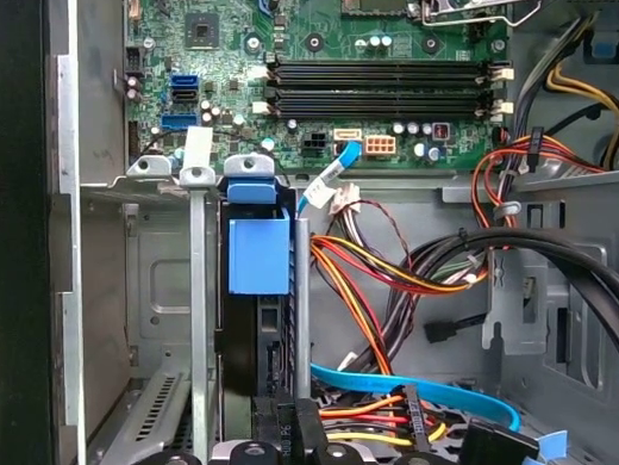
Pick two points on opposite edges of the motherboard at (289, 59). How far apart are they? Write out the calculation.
Actual span ≈ 24.4 cm
Edges: (125, 59), (504, 59)
Span in the image = 504 - 125 = 379 px
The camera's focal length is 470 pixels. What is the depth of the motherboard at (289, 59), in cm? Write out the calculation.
Depth = focal length × actual span / span in the image = 470 × 24.4 / 379 = 30.3 cm
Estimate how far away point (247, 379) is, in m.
0.171
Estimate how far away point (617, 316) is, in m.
0.200
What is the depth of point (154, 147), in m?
0.301
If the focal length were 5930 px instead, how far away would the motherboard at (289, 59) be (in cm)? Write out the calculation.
Depth = focal length × actual span / span in the image = 5930 × 24.4 / 379 = 381.8 cm
